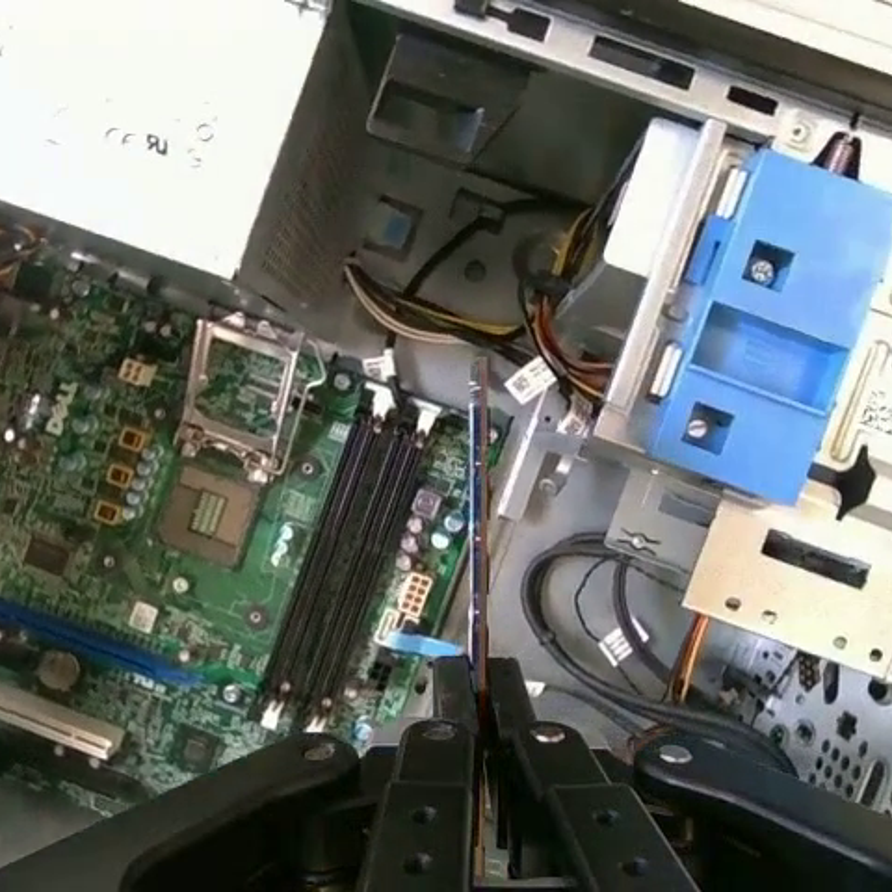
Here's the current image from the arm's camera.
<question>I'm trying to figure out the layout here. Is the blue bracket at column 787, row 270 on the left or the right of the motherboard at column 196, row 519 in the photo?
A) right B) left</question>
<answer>A) right</answer>
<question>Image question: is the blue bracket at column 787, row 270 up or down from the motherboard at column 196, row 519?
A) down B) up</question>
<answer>B) up</answer>
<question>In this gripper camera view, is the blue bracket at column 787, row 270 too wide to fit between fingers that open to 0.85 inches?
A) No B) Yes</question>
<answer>B) Yes</answer>
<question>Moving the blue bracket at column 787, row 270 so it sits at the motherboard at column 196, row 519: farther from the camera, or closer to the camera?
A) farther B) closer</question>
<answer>A) farther</answer>
